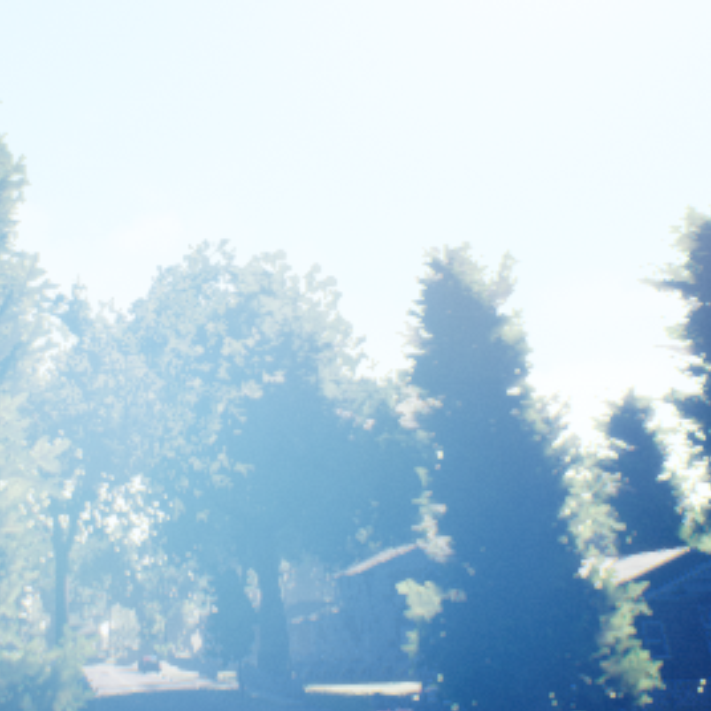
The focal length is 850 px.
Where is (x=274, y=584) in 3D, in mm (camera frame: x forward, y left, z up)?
(63978, 6473, -16772)

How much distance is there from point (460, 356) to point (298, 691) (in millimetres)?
29250

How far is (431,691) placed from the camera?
4645 centimetres

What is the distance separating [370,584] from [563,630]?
49.8m

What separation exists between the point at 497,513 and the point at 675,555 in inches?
783

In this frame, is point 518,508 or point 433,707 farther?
point 433,707

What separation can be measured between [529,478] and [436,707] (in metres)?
11.1

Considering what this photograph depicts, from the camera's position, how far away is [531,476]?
88.5 feet

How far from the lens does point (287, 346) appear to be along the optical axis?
5696 centimetres

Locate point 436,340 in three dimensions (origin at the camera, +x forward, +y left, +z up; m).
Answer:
(30.04, -2.47, 0.57)

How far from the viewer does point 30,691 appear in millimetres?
13706

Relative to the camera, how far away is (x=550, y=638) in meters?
24.8

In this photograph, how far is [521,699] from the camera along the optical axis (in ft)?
85.4

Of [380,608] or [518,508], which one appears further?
[380,608]

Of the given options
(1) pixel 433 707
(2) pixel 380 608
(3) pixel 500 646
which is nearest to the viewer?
(3) pixel 500 646

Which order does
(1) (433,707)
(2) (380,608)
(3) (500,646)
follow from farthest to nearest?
(2) (380,608) > (1) (433,707) > (3) (500,646)

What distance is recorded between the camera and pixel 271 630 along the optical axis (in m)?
63.0

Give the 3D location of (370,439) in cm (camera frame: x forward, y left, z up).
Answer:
(5764, -44, -537)

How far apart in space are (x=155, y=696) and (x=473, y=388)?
40384 millimetres

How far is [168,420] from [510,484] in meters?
11.3

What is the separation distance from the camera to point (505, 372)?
95.4ft

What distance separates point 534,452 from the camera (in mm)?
27386
